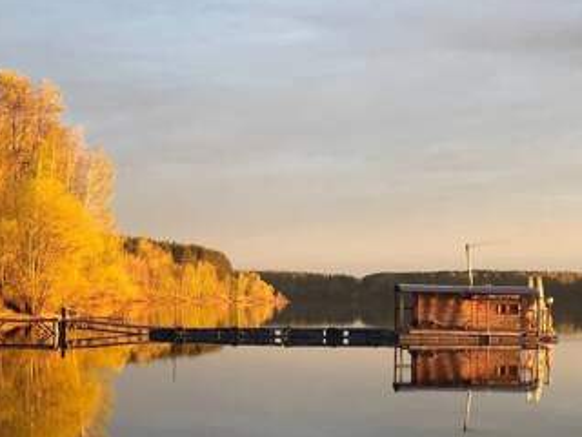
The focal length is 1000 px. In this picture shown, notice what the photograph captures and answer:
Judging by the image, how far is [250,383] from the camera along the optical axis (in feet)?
160

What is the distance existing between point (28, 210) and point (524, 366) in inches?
1592

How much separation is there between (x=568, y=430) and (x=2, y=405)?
20.4 metres

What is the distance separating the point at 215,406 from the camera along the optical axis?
1563 inches

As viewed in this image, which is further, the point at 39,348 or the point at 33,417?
the point at 39,348

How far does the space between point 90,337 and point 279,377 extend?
26.2 m

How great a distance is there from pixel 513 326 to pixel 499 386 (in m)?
21.9

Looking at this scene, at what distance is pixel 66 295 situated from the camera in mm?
80312

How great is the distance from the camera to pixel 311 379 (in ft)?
167

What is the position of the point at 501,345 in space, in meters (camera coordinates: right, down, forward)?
(14.25, 8.58, 66.59)

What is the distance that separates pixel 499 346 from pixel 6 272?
3896cm

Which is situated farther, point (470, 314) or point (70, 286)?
point (70, 286)

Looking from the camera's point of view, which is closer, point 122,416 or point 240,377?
point 122,416

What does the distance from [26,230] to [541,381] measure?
1722 inches

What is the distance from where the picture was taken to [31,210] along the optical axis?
3018 inches

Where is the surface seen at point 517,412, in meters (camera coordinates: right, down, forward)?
(8.68, 7.43, 37.50)

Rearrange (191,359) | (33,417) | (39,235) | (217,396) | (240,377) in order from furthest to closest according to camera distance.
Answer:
(39,235)
(191,359)
(240,377)
(217,396)
(33,417)

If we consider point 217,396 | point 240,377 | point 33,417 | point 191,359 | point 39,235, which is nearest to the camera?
point 33,417

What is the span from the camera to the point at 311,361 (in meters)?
61.8

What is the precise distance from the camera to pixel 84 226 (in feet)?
260

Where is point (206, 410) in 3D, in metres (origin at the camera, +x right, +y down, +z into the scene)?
(-3.26, 7.43, 38.46)

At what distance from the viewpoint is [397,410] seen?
126 feet

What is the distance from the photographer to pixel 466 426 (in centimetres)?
3390
